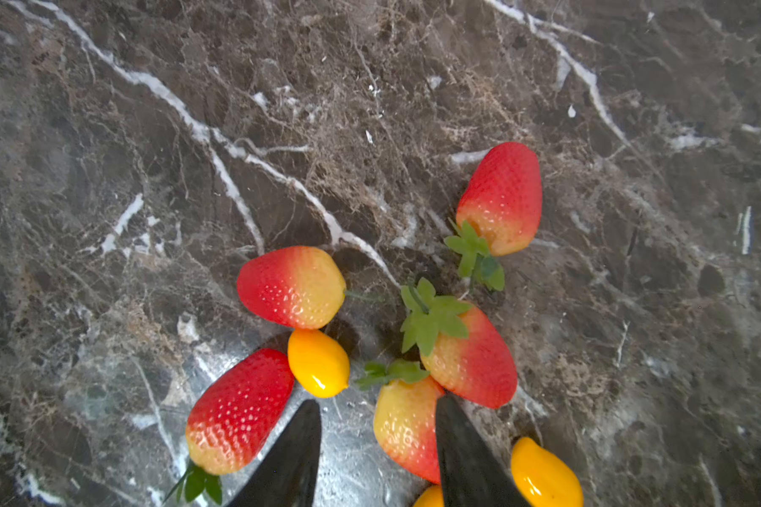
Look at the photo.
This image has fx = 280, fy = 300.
Looking at the image, how far left or right of the fingertips is the gripped strawberry near (470, 365)? In millimetres, please. Answer: Right: 45 millimeters
